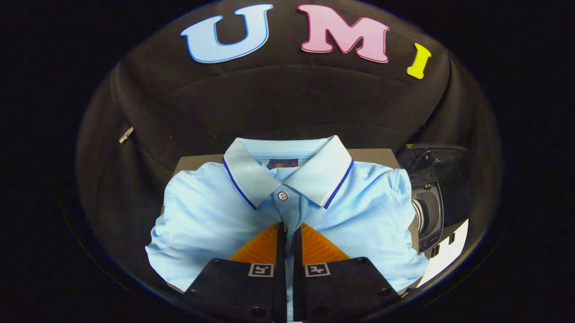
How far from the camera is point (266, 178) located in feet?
0.527

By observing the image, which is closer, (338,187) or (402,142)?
(338,187)

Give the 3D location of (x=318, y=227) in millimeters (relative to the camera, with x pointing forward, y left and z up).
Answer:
(131, -28, -67)

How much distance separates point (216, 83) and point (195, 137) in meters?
0.362

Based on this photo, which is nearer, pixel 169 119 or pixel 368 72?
pixel 368 72

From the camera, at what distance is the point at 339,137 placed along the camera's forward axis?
2.523 feet

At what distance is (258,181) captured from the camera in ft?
0.523

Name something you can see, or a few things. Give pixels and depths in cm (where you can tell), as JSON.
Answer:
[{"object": "brown tabletop", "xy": [373, 155], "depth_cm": 19.8}, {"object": "light blue polo shirt", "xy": [211, 211], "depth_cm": 14.5}, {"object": "small washing machine", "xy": [428, 215]}, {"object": "small grey clip", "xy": [126, 134]}]

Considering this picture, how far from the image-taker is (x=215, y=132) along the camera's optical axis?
637 millimetres

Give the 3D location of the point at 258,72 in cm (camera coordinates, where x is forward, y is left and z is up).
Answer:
(41.1, 11.4, 39.3)

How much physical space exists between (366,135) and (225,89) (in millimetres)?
770

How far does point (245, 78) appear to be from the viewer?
425mm

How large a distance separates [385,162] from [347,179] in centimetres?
8.7

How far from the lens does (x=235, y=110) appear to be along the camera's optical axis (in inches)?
21.67

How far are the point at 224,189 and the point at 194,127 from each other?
62.6 centimetres

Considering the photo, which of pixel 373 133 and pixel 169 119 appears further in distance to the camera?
pixel 373 133

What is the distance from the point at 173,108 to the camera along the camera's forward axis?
44.8cm

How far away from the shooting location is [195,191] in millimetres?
156
